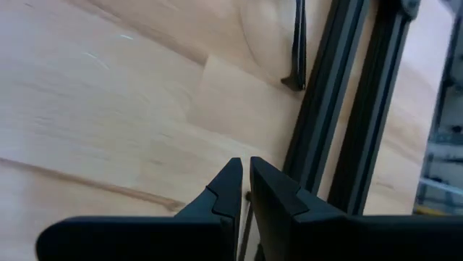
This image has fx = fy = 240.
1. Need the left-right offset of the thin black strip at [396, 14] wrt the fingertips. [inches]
right 5.4
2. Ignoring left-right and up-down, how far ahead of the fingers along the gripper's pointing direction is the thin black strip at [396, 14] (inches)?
5.4
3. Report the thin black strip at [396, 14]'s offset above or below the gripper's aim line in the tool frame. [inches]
up 3.1
